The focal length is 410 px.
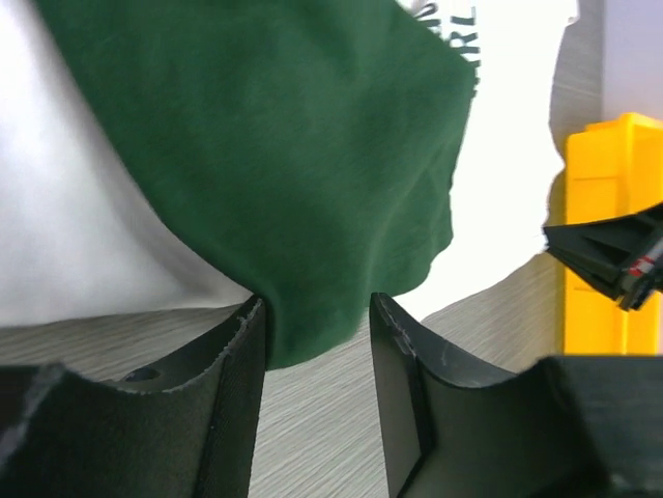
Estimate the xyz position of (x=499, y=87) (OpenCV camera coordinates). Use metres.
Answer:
(0.134, -0.131, 0.322)

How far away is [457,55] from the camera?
0.213 metres

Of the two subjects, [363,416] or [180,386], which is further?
[363,416]

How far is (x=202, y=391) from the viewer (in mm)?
70

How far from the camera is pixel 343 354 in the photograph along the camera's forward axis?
0.218m

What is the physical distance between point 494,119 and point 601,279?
6.87 inches

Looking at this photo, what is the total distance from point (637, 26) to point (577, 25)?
6.44 inches

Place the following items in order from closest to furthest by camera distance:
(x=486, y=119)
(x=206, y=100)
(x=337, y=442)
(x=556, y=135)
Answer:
(x=206, y=100)
(x=337, y=442)
(x=486, y=119)
(x=556, y=135)

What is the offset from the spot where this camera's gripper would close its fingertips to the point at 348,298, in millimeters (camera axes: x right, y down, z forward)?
(10, 1, 15)

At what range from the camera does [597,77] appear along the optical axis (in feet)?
1.743

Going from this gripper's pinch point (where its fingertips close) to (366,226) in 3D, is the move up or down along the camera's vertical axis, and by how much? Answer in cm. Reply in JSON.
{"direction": "up", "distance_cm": 2.8}

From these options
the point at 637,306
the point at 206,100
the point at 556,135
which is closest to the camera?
the point at 206,100

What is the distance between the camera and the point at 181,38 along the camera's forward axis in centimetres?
12.1

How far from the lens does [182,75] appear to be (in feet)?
0.400

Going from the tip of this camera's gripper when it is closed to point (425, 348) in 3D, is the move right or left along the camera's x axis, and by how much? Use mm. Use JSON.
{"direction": "right", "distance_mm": 25}

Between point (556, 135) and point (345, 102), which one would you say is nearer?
point (345, 102)

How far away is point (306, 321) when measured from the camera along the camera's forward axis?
158 millimetres

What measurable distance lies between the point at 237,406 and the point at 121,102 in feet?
0.296

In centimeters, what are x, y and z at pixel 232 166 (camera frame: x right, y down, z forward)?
(-3.3, -2.8, 13.3)

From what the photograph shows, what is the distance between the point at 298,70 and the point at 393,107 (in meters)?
0.052

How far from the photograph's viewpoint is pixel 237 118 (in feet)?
0.434

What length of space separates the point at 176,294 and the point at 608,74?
673 mm

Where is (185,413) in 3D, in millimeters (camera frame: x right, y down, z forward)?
(-23, 25, 62)

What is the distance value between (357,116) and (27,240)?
0.124 m

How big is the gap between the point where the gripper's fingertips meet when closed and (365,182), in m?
0.051

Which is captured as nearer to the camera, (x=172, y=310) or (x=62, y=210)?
(x=62, y=210)

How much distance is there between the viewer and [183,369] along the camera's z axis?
0.079m
